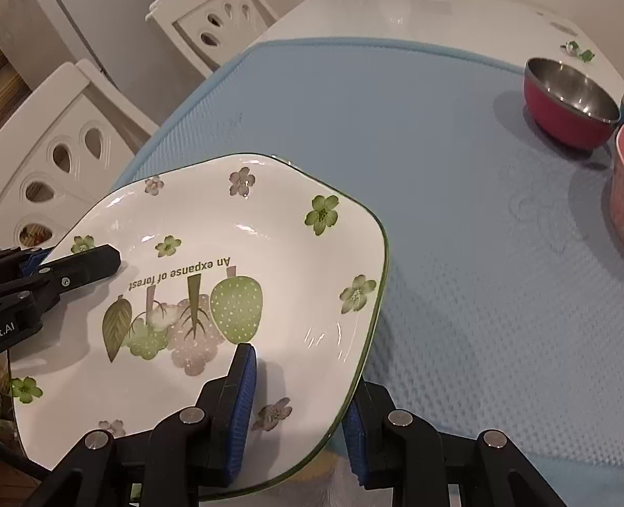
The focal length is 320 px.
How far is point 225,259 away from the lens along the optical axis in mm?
164

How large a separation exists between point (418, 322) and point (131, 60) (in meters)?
1.136

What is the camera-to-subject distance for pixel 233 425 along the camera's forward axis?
0.241 ft

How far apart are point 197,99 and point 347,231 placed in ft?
1.249

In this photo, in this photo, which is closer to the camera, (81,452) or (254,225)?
(81,452)

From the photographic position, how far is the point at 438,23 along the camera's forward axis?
0.458 m

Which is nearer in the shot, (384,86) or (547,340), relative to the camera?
(547,340)

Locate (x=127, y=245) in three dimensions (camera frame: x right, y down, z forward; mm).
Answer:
(-113, -7, 174)

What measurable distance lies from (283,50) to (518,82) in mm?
351

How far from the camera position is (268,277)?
153 millimetres

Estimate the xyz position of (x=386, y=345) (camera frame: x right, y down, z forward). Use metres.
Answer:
(0.047, 0.057, 0.192)

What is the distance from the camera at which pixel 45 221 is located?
33.6 centimetres

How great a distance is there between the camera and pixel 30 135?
0.295m

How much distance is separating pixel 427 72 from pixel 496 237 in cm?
24.9

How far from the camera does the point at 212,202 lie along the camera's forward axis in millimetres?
180

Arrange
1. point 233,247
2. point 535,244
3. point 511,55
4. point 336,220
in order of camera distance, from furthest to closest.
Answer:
1. point 511,55
2. point 535,244
3. point 233,247
4. point 336,220

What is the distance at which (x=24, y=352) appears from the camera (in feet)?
0.391

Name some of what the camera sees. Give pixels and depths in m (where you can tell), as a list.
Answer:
- refrigerator (43,11)
- forest plate (235,270): 0.159 m
